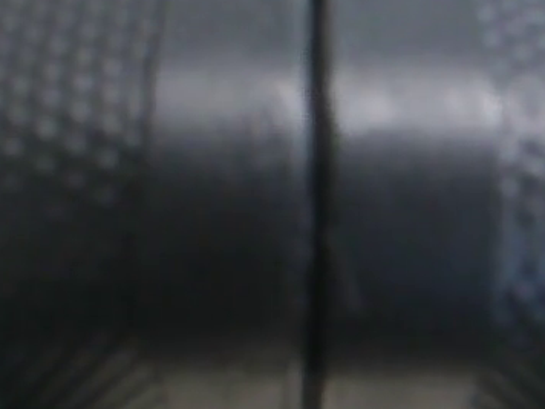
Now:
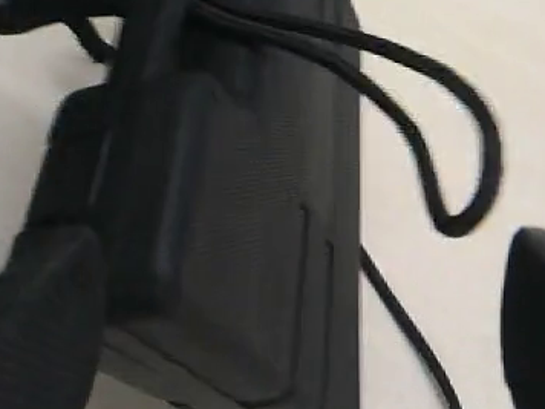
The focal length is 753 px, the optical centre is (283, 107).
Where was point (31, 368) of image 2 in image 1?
on the gripper
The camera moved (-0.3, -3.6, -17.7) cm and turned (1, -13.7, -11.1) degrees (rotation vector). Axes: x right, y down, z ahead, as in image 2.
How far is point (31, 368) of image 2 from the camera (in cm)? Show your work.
In image 1: it moves with the camera, so can't triangulate
Depth by eye ~ 9.2 cm
